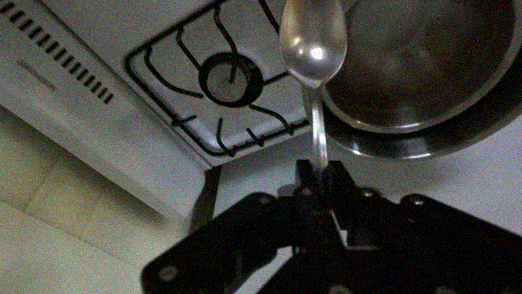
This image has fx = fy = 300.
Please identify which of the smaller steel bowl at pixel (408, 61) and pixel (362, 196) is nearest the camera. pixel (362, 196)
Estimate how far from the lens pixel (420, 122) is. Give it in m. 0.330 m
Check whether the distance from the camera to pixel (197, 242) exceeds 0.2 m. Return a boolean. false
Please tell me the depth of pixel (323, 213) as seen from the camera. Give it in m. 0.105 m
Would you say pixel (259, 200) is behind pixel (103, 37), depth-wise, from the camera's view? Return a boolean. false
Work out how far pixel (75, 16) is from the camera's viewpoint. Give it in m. 0.376 m
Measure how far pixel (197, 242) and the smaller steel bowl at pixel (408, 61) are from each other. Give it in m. 0.327 m
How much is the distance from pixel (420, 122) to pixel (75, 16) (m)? 0.435 m
